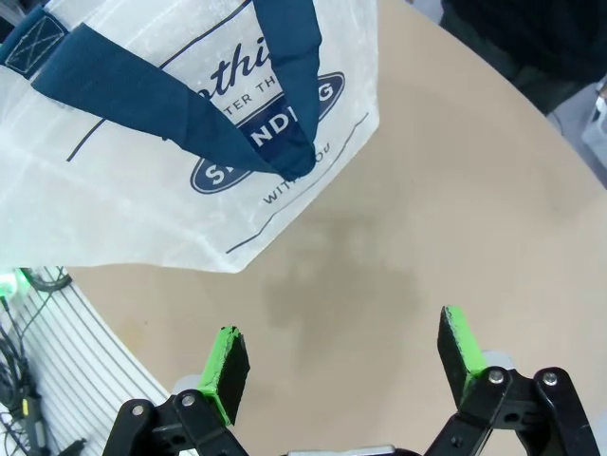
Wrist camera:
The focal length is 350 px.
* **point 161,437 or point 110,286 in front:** Point 161,437
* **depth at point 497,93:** 376 mm
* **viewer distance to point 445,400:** 359 mm
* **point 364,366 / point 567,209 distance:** 333 mm
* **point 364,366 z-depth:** 375 mm
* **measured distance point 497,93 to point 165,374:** 567 mm
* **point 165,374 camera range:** 401 mm
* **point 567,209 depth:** 355 mm
